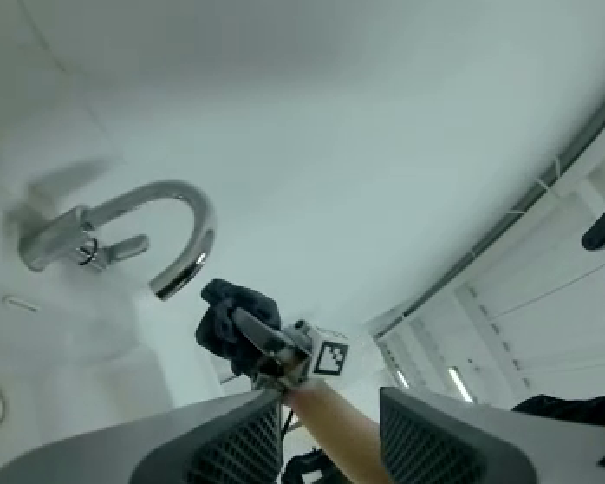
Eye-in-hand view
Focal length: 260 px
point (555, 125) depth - 812mm
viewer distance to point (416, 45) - 348mm
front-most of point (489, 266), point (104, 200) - point (104, 200)
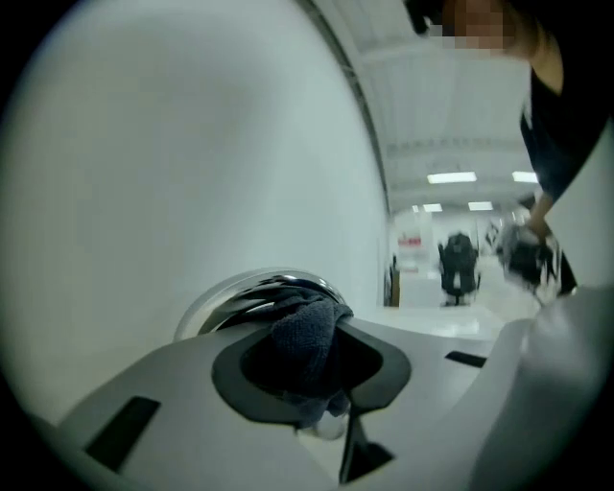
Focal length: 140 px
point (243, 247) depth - 149mm
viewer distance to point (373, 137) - 1939mm
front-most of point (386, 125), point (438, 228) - point (386, 125)
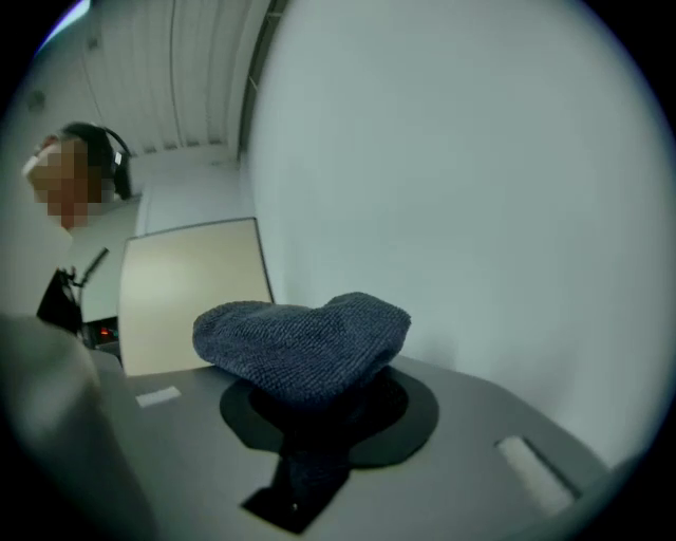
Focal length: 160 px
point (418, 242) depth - 157mm
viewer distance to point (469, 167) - 99mm
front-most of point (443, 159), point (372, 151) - point (443, 159)
